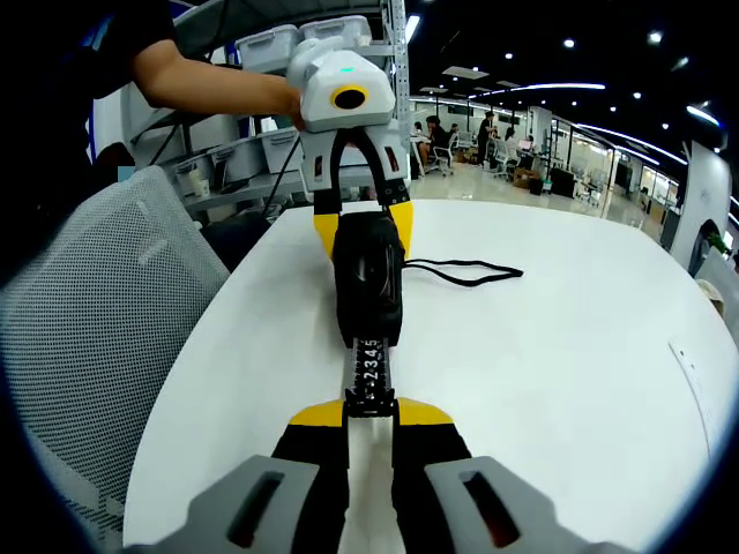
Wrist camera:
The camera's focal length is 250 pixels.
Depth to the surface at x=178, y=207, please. about 22.5 cm
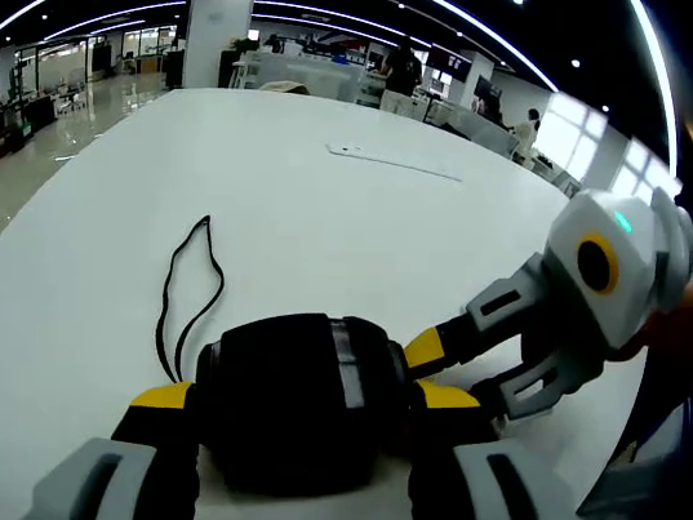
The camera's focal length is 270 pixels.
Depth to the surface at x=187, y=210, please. about 23.0 cm
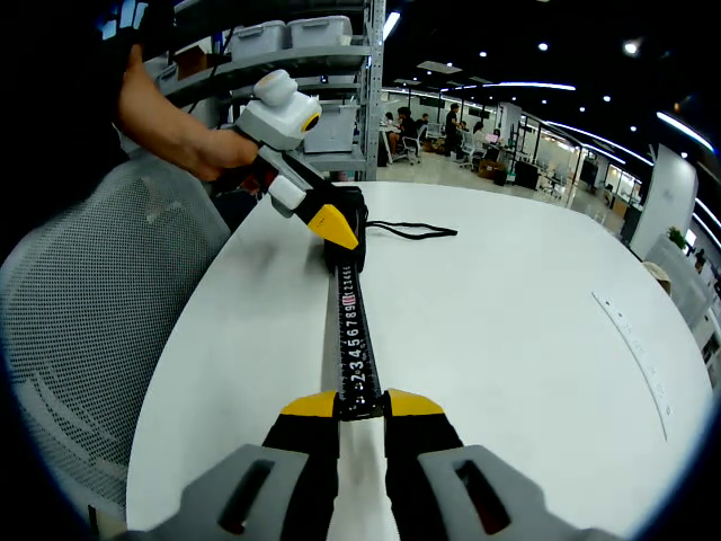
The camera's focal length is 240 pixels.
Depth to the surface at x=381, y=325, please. about 21.3 cm
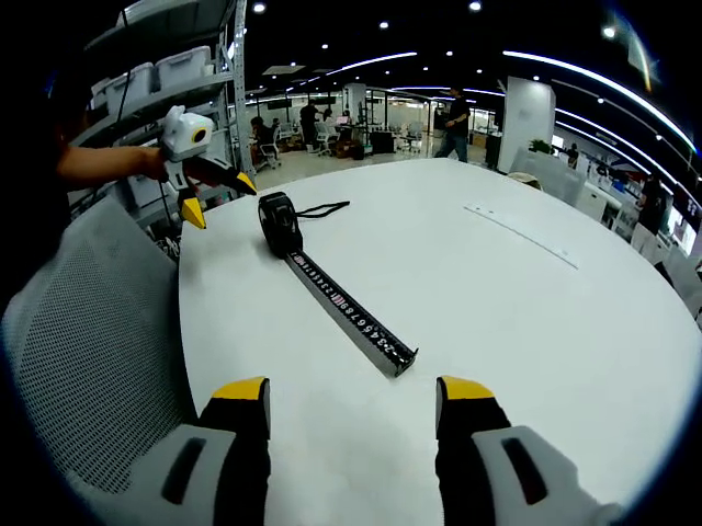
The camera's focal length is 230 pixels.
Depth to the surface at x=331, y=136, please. about 452.6 cm
